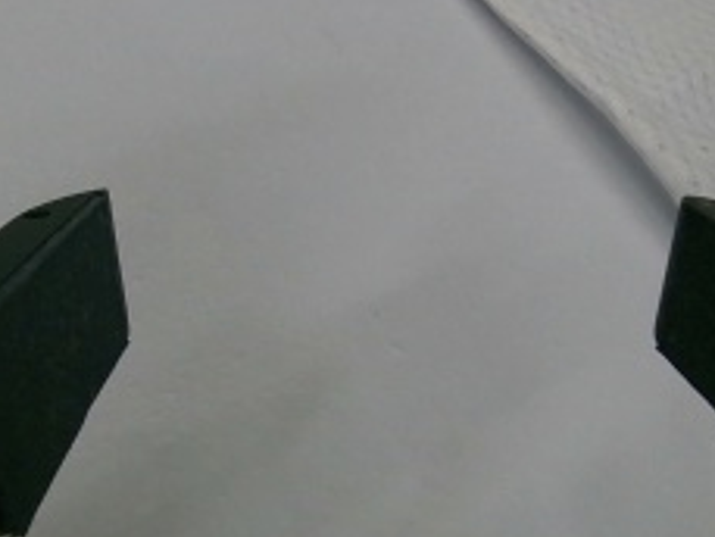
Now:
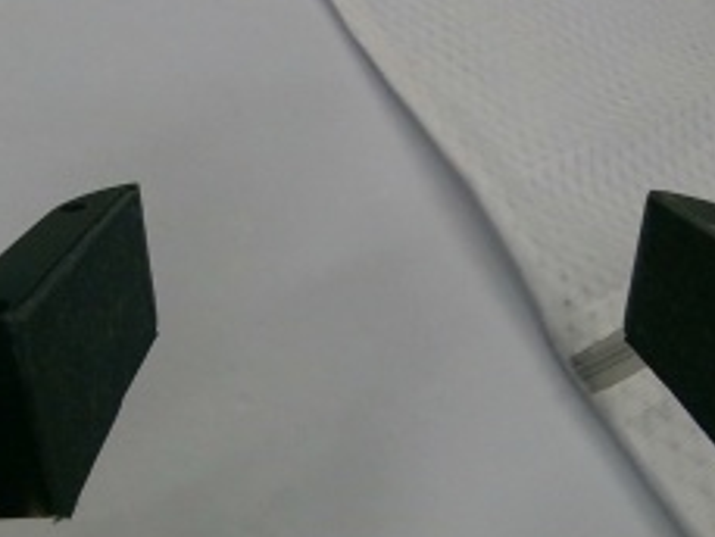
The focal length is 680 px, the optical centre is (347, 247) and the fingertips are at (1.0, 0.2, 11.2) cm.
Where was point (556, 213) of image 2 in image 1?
[695, 132]
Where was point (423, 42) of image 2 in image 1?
out of view
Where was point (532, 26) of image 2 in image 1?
out of view
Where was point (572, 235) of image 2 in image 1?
out of view
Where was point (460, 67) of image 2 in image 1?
out of view
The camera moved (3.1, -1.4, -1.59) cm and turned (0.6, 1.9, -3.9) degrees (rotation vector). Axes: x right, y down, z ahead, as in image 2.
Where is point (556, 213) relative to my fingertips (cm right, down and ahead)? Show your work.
Match in image 1: (695, 132)
Lens distortion: small
Corrected for the turn = (695, 132) rotated by (-0.6, -1.9, 3.9) degrees = (673, 164)
Shift in x = 673 - 556 = 117 px
Pixels from centre = 673 - 347 = 326 px
Depth = (focal length * move right - pixels from centre * move ahead) / shift = (680 * 3.1 - 326 * (-1.59)) / 117 = (2108 - (-518.34)) / 117 = 2626.34 / 117 = 22.4 cm
Right of the camera = (x - centre x) * depth / focal length = (556 - 347) * 22.4 / 680 = 6.9 cm
Down from the camera = (y - centre y) * depth / focal length = (213 - 247) * 22.4 / 680 = -1.1 cm
Offset = (right, down, depth) - fingertips = (6.9, -1.1, 22.4) - (1.0, 0.2, 11.2) = (5.9, -1.3, 11.2) cm
Is that point where the fingertips would close? no
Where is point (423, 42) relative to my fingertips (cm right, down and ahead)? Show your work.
Match in image 1: out of view, so can't triangulate
Estimated depth ~ 25.2 cm
Right of the camera = (x - centre x) * depth / focal length = (423 - 347) * 25.2 / 680 = 2.8 cm
Down from the camera = (y - centre y) * depth / focal length = (42 - 247) * 25.2 / 680 = -7.6 cm
Offset = (right, down, depth) - fingertips = (2.8, -7.6, 25.2) - (1.0, 0.2, 11.2) = (1.8, -7.8, 14.0) cm
Is that point where the fingertips would close? no
